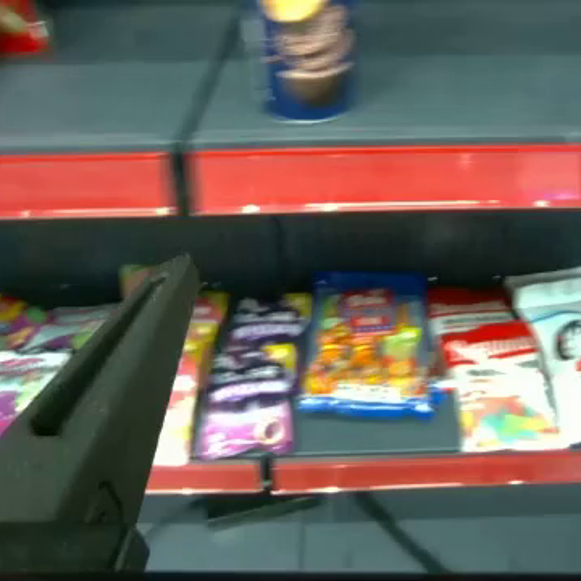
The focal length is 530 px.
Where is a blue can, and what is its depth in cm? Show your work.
Pixel: (300, 37)
Edge pixels: (255, 60), (352, 60)
Apparent size = 352 - 255 = 97 px
Actual size ~ 6.1 cm
Depth = focal length * actual size / apparent size = 530 * 6.1 / 97 = 33.3 cm
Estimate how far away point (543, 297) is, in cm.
72.4
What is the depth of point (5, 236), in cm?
75.7
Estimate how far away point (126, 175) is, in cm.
33.2
